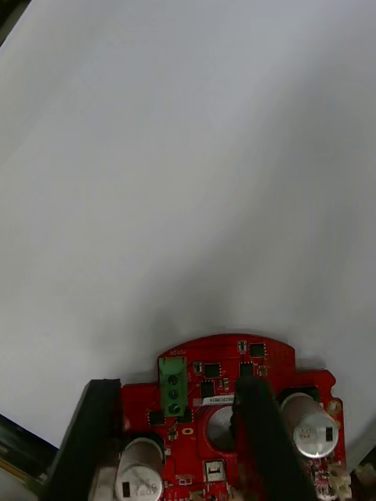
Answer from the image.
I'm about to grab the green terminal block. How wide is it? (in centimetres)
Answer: The green terminal block: about 1.0 cm.
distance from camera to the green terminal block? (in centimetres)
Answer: 11.5 cm.
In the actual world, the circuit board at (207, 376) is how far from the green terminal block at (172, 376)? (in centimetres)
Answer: That's roughly 1.4 cm.
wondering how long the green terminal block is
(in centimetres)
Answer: I'd guess 2.0 cm.
